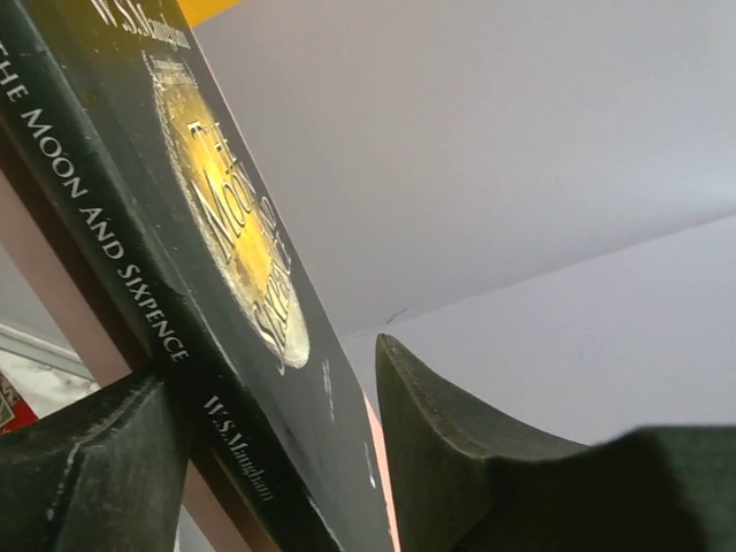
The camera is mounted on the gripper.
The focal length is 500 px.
If the gripper moved sideways into the black book at pixel (89, 69), which side of the gripper, left or right, would lead into the contact, as the camera sees it?
Answer: left
If you guide a person sharing the camera's view toward the black book at pixel (89, 69) by clock directions, with 12 straight ahead, is it closer to 9 o'clock or 3 o'clock?
Answer: 9 o'clock
